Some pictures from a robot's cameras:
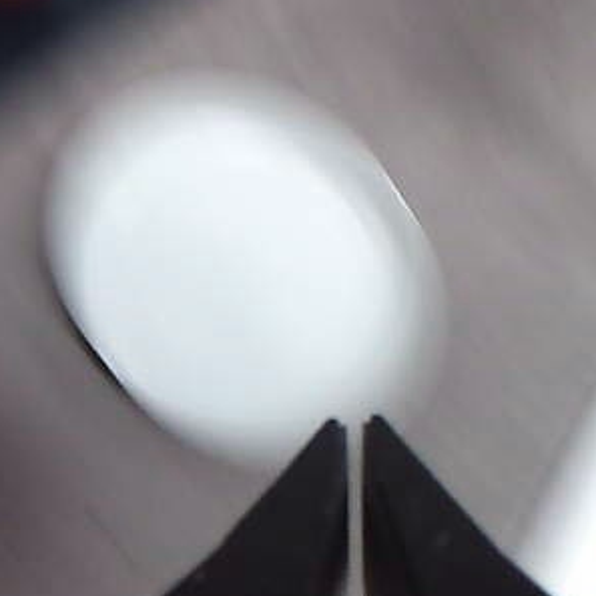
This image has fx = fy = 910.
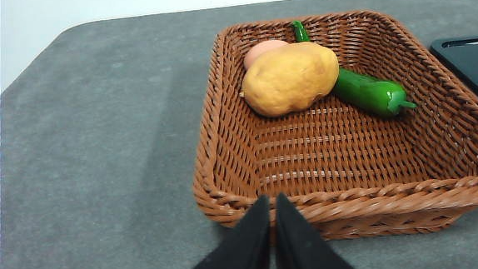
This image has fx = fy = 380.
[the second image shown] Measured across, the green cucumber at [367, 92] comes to 3 centimetres.
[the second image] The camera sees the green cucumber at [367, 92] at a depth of 33 centimetres.
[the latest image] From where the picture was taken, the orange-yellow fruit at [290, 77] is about 33 centimetres away.
